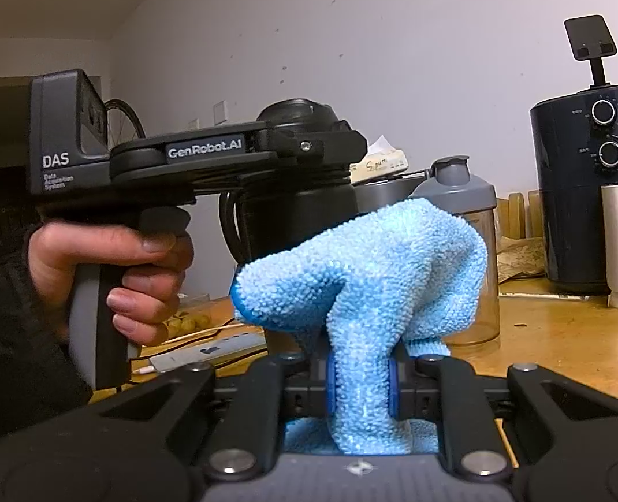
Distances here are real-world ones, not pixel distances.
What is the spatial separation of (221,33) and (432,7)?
1.02m

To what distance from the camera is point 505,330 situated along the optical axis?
476 mm

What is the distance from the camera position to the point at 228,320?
768 mm

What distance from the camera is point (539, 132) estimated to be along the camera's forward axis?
55.7 cm

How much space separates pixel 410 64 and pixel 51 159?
1.12 meters

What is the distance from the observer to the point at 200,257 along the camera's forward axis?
2015 mm

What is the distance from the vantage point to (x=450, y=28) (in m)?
1.01

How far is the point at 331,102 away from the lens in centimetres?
133.8

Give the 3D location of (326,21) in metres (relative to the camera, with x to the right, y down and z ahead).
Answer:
(0.043, -0.763, 1.292)

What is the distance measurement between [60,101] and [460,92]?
1046 millimetres

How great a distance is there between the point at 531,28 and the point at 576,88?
193mm

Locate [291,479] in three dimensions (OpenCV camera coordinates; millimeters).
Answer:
(-3, 33, 56)

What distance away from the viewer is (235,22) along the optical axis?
1.61 meters

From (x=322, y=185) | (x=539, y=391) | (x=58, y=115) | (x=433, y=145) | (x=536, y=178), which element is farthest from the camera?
(x=433, y=145)

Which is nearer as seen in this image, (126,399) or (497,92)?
(126,399)

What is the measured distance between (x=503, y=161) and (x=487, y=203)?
0.68 meters

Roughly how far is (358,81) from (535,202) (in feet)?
2.18

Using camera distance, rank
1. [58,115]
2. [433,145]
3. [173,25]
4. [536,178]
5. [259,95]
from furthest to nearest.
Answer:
[173,25] → [259,95] → [433,145] → [536,178] → [58,115]

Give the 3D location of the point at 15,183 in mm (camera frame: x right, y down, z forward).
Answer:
(-2776, -585, 3305)

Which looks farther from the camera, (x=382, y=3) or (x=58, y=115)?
(x=382, y=3)

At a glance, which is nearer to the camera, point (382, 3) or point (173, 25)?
point (382, 3)

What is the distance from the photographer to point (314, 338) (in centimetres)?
11.4

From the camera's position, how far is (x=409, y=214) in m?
0.11
